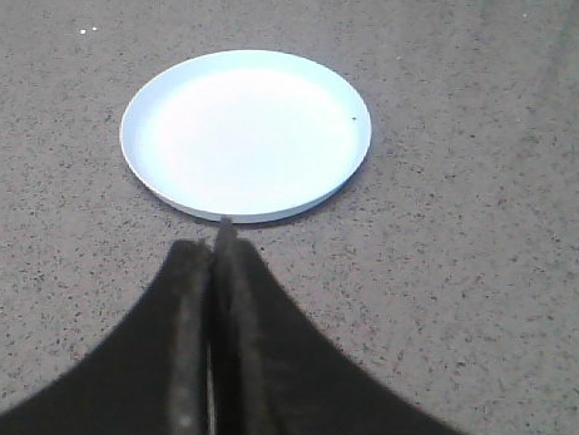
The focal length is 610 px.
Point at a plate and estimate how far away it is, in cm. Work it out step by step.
Pixel: (248, 137)
Edge pixels: (120, 136), (370, 136)
Apparent span = 370 - 120 = 250 px
Physical span ≈ 18.0 cm
Depth = focal length · physical span / apparent span = 610 · 18.0 / 250 = 43.9 cm
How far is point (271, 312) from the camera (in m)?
0.091
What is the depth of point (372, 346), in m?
0.335
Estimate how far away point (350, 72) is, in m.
0.520
